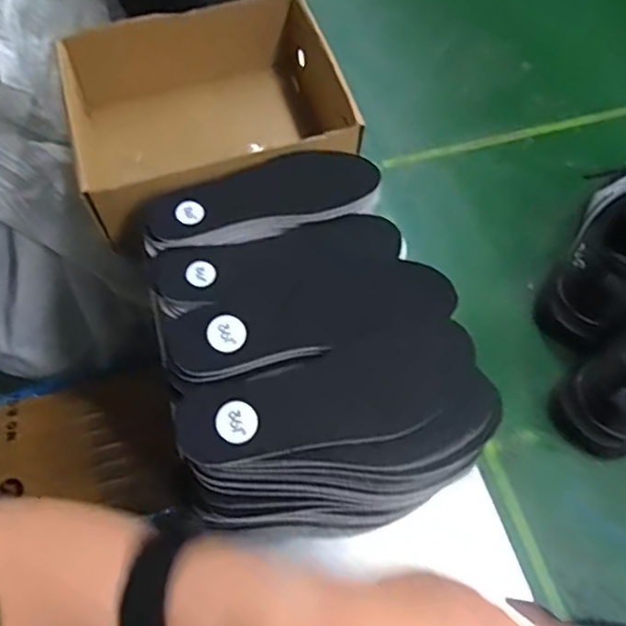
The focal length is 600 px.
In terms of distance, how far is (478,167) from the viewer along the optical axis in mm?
680

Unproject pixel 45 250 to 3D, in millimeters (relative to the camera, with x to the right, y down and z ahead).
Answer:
(-345, -80, 753)

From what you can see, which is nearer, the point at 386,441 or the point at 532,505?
the point at 386,441

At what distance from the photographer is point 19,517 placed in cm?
28.4

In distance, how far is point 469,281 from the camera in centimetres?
61.8

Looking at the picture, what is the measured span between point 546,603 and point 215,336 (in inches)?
13.42

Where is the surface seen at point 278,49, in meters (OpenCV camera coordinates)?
(-0.040, -0.305, 0.677)

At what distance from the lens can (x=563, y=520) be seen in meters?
0.516

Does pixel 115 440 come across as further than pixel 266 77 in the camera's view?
Yes

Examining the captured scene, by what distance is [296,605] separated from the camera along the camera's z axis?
0.748ft

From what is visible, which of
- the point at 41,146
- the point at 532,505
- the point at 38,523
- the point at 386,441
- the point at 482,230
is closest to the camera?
the point at 38,523

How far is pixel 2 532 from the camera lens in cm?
27.6

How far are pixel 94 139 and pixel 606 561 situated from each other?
0.613m

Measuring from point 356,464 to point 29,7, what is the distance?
62.6cm

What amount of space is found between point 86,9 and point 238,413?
1.932 ft

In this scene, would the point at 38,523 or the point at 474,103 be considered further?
the point at 474,103

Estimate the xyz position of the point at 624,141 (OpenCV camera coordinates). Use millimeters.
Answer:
(354, -196, 698)

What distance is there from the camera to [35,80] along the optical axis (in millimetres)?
678

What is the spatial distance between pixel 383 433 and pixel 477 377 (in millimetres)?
75

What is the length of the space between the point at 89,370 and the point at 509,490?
53.9cm

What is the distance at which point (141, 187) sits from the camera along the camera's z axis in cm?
52.4

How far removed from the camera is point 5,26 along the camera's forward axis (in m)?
0.622

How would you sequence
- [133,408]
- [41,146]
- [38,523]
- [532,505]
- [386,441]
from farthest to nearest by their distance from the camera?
[133,408], [41,146], [532,505], [386,441], [38,523]
